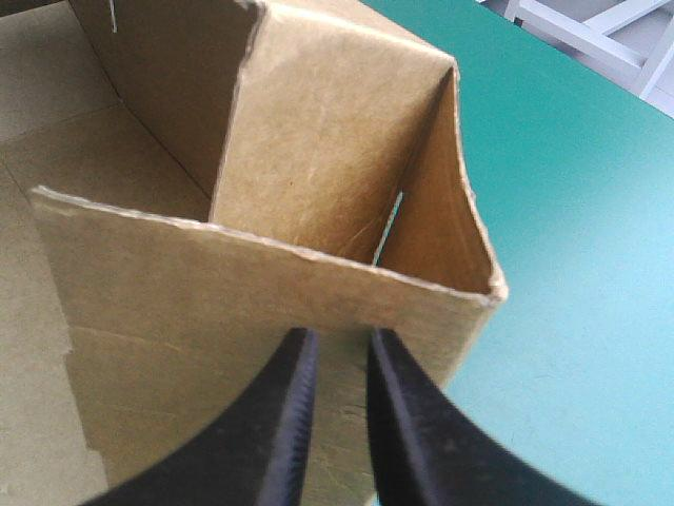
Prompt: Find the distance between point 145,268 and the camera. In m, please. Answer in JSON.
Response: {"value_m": 0.115}

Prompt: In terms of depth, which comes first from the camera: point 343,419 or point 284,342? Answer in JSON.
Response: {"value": "point 284,342"}

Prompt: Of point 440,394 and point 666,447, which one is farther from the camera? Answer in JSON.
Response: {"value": "point 666,447"}

